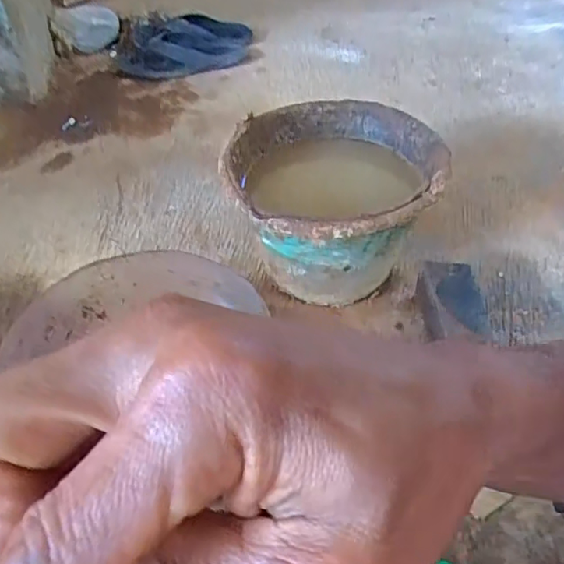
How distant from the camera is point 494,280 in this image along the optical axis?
2.324 ft

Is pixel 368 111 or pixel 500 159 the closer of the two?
pixel 368 111

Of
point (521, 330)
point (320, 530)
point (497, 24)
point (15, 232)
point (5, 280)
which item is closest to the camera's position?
point (320, 530)

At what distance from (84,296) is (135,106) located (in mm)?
623

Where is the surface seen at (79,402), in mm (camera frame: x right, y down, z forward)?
(-45, 27, 127)

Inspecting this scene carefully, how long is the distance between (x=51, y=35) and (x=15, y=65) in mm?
244

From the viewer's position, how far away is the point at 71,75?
1.229m

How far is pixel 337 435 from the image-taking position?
11.7 centimetres

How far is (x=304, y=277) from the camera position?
2.146 ft

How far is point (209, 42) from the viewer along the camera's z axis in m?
1.242

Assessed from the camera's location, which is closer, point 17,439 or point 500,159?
point 17,439

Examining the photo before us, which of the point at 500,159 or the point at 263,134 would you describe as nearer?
the point at 263,134

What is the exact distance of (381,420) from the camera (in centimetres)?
12.5

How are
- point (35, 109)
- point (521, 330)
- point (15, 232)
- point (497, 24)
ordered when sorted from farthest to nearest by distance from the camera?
point (497, 24) > point (35, 109) > point (15, 232) > point (521, 330)

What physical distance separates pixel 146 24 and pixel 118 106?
0.972ft

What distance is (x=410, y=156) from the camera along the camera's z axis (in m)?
0.703

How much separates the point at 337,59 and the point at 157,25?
41.4 cm

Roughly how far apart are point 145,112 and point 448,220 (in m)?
0.628

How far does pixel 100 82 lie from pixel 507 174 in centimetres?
84.5

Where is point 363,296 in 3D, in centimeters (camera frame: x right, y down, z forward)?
(9.9, 1.8, 69.1)

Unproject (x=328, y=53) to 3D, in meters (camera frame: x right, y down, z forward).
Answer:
(0.102, -0.505, 1.255)

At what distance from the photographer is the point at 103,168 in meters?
0.939

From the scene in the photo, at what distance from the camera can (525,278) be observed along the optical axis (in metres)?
0.706
